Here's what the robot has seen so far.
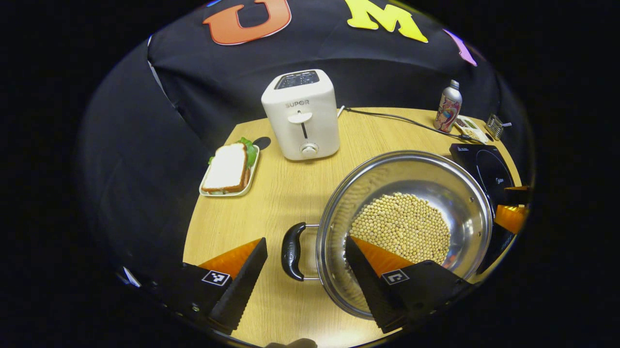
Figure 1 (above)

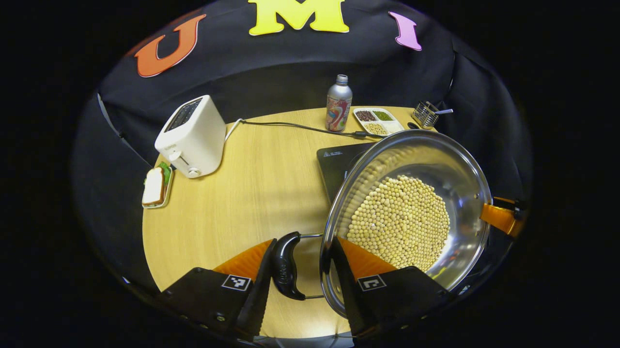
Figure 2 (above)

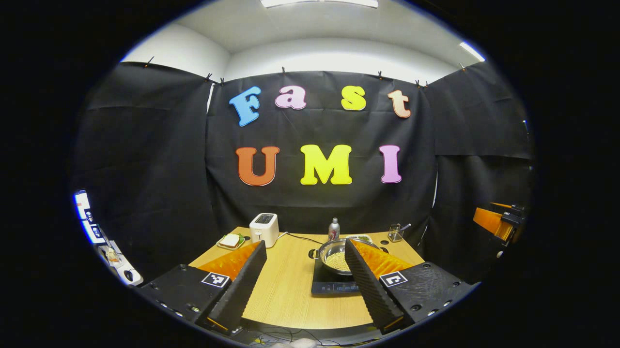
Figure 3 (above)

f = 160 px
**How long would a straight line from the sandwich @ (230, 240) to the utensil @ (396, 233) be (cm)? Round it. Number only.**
91

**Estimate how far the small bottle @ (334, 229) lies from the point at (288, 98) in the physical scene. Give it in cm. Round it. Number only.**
96

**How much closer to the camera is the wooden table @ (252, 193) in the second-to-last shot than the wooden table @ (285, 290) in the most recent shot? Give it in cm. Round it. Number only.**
10

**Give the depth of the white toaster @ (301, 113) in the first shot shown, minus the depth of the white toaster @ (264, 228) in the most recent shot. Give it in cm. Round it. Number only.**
-47

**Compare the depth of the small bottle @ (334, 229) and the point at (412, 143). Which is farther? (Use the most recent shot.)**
point at (412, 143)

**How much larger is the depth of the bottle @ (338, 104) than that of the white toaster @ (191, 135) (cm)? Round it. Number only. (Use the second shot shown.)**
8

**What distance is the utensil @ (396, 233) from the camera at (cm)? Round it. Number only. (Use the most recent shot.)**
72

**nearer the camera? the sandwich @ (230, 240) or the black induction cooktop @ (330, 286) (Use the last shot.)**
black induction cooktop

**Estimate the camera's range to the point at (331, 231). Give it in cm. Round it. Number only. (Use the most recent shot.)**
75

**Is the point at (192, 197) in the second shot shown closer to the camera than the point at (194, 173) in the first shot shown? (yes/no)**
Yes.

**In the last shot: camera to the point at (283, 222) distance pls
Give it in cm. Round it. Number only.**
99

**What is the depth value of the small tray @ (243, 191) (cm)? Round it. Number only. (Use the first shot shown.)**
27

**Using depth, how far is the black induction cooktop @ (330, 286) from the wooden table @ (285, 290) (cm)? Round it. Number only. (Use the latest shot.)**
16

